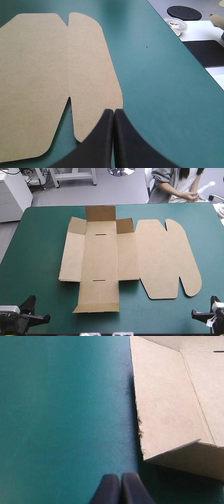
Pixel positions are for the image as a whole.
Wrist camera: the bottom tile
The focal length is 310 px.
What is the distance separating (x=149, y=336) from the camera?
1.721 ft

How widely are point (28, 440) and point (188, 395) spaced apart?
0.23 m

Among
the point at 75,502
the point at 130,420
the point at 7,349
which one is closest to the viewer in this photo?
the point at 75,502

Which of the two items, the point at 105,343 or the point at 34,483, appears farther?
the point at 105,343

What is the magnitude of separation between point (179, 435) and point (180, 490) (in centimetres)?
7.4

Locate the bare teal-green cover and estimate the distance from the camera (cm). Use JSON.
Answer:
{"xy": [28, 418], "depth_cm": 41.4}

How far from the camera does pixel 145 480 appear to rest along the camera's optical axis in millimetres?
334

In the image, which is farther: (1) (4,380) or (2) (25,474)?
(1) (4,380)

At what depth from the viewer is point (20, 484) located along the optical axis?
333mm

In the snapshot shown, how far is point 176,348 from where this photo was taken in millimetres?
550

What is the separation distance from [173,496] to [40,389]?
10.20 inches

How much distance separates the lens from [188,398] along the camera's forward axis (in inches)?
17.46

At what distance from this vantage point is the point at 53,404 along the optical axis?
0.44 m

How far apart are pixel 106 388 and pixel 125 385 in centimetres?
3.0

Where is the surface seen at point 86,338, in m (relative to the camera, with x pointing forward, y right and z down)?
(0.587, -0.049, -0.157)

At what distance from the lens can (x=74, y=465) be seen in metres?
0.35

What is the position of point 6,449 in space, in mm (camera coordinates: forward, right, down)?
(372, -126, 35)

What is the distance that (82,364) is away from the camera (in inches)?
20.33
